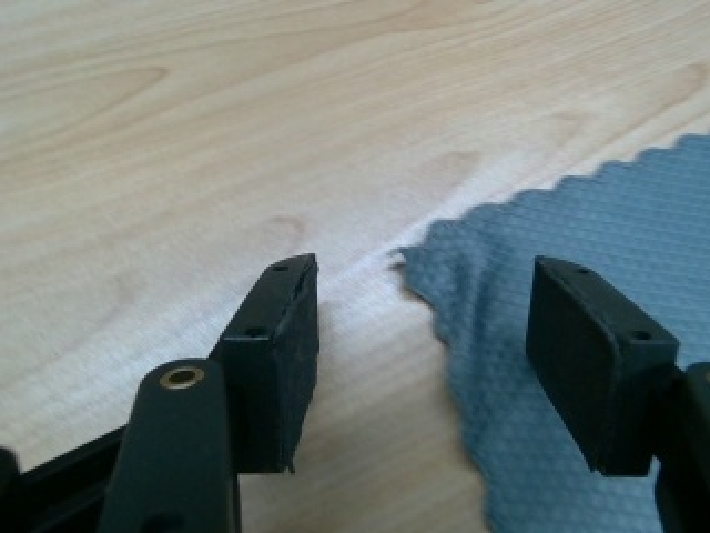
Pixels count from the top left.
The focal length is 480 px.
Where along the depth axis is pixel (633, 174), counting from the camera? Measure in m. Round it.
0.13
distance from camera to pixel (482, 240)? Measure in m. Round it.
0.12
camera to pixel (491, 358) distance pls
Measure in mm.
108
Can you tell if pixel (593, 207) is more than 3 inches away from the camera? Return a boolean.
True
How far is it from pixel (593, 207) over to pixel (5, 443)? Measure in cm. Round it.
15
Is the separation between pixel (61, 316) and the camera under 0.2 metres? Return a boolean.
True
